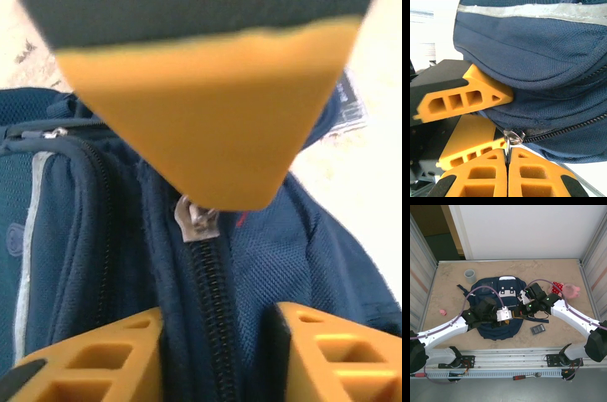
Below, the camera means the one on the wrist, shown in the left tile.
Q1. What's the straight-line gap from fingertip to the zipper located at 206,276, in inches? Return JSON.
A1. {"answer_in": 0.8}

